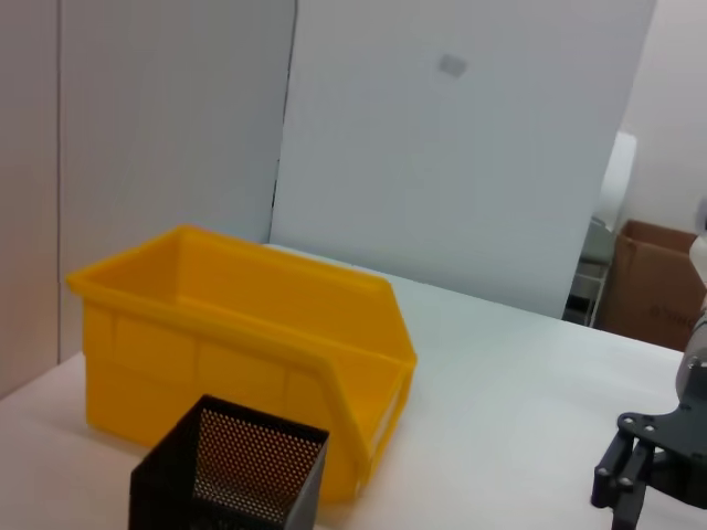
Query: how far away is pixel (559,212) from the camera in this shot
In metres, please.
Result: 0.815 metres
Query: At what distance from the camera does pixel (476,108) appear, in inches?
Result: 31.4 inches
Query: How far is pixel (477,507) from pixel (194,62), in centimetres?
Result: 46.0 centimetres
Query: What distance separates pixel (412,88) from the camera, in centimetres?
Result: 80.8 centimetres
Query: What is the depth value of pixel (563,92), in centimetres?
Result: 76.7 centimetres
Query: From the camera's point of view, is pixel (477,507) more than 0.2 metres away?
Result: yep
